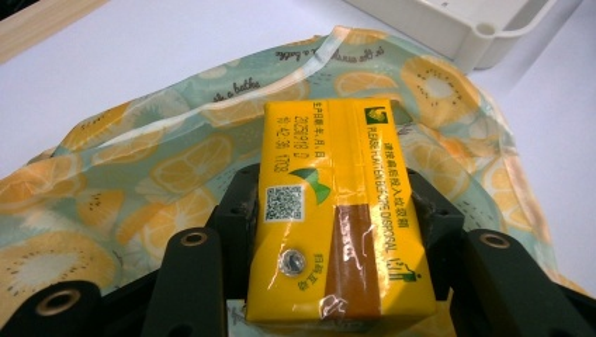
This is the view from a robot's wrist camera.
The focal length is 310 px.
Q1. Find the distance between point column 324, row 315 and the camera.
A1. roughly 6.7 cm

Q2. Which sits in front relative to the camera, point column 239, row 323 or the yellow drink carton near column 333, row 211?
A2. the yellow drink carton near column 333, row 211

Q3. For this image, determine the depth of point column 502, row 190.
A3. roughly 15.7 cm

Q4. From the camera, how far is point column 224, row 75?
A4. roughly 15.8 cm

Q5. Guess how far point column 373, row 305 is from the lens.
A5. roughly 6.8 cm

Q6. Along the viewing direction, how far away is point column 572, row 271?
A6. roughly 16.7 cm

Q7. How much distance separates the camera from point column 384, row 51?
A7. roughly 15.8 cm

